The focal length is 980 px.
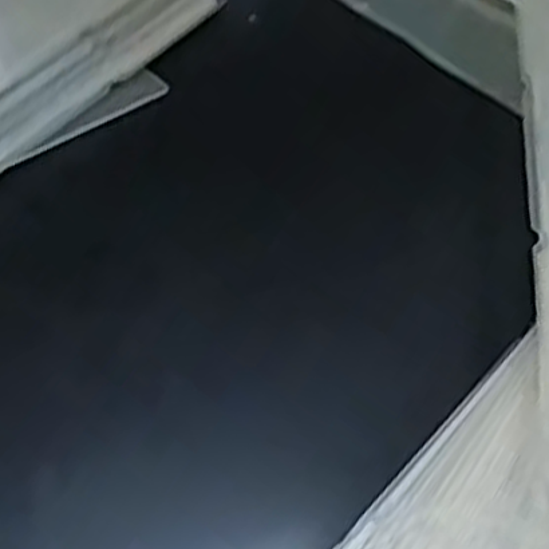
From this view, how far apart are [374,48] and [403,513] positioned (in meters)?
0.25

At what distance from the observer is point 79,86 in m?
0.40

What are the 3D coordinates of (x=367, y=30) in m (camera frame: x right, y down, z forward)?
(0.043, -0.111, 0.464)

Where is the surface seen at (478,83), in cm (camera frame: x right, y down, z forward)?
(8.8, -8.1, 43.4)

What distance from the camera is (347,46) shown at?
461mm

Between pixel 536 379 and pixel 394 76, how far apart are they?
193 mm

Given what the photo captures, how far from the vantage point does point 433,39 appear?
1.500ft

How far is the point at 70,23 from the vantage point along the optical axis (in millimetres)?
409

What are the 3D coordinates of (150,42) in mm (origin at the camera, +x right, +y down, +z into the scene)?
(-52, -97, 426)

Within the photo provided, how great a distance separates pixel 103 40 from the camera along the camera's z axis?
408 mm

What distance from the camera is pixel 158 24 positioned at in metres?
0.43

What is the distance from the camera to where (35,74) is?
0.39 metres

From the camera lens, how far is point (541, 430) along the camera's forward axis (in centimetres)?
28.1

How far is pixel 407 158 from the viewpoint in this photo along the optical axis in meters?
0.44
